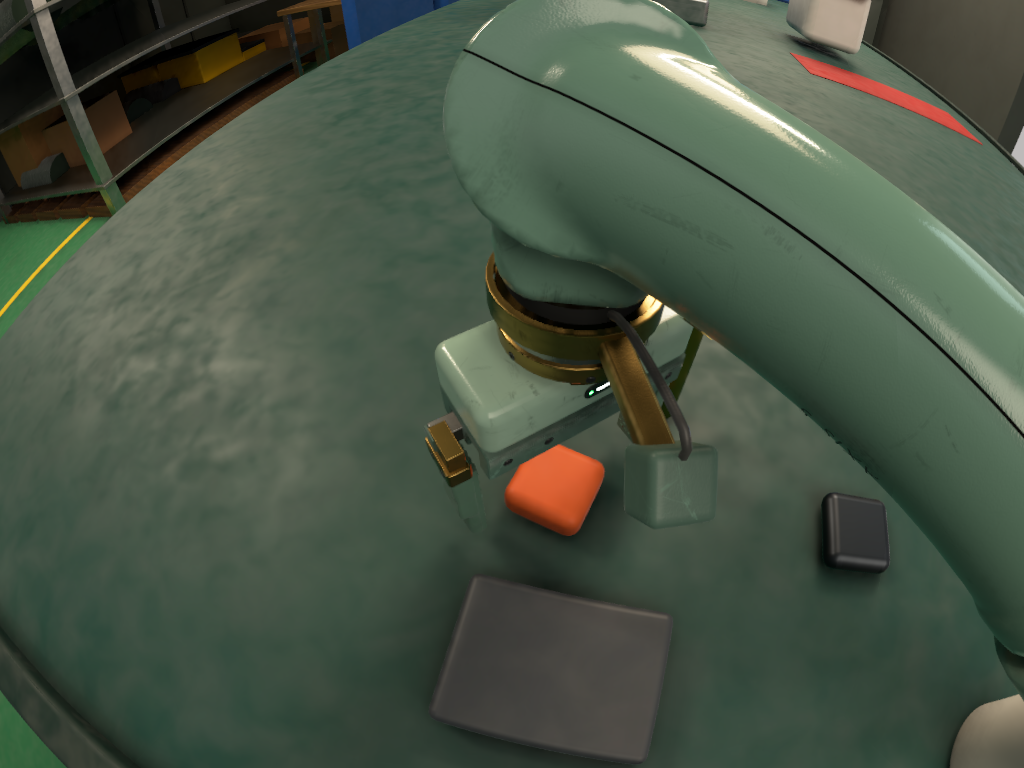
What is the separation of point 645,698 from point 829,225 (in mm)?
240

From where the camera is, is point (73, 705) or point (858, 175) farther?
point (73, 705)

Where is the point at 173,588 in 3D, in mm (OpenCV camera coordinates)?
(-240, 145, 270)

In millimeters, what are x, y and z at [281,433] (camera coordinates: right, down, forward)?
(-179, 38, 352)

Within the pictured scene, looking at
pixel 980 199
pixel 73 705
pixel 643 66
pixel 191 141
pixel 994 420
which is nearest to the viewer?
pixel 994 420

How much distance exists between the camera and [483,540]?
0.987 feet

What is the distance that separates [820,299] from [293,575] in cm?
31.9

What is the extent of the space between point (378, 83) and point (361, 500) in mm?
923

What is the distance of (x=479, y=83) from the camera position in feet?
0.36

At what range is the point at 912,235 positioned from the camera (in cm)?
7.2

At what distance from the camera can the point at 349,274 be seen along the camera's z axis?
467mm

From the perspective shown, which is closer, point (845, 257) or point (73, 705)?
point (845, 257)

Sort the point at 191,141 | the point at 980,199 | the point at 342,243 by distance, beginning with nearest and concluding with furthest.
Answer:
the point at 342,243, the point at 980,199, the point at 191,141

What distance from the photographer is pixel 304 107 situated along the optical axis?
2.692ft

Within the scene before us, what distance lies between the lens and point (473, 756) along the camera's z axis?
0.714 ft

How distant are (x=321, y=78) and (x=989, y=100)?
14.858 feet

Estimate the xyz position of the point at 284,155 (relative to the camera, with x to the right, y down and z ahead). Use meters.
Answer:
(-0.364, -0.366, 0.671)

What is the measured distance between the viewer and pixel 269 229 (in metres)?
0.53

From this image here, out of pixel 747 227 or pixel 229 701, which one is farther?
pixel 229 701

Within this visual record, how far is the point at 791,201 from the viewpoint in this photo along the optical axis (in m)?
0.08

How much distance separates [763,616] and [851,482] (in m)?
0.14

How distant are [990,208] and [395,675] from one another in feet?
4.20

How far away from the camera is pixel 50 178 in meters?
2.58
